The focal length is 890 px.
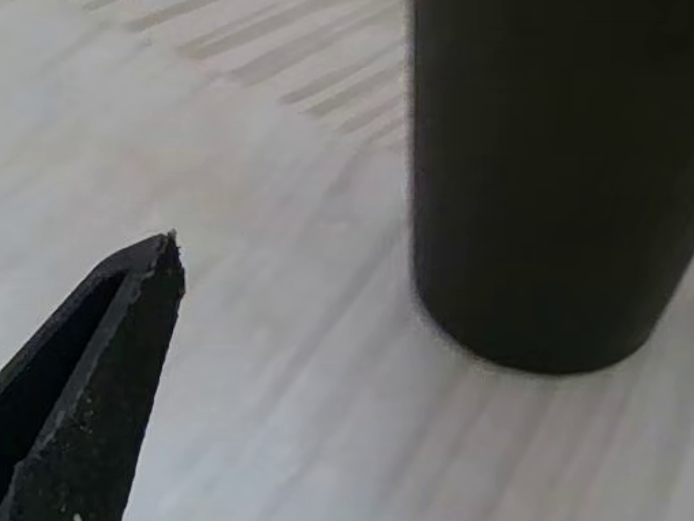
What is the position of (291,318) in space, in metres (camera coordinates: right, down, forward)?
(-0.014, 0.015, 0.229)

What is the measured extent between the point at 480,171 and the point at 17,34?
0.719 ft

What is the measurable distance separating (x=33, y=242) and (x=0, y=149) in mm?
45

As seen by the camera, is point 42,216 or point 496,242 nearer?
point 496,242

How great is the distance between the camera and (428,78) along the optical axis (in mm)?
176

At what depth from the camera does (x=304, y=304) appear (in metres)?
0.232

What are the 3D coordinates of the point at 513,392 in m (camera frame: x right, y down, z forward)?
(0.041, 0.032, 0.211)

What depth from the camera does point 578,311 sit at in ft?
0.636

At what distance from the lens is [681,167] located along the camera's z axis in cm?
16.3

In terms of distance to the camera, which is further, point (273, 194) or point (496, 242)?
point (273, 194)

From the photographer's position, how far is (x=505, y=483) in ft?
0.634

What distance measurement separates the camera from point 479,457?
198 millimetres

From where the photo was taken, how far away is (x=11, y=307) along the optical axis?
0.232 metres

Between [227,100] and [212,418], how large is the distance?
129 millimetres

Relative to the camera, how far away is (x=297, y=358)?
0.219 meters

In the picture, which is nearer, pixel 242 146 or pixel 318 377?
pixel 318 377

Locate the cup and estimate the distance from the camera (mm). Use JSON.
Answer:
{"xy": [597, 71], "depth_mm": 146}

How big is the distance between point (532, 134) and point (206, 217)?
12.2 cm
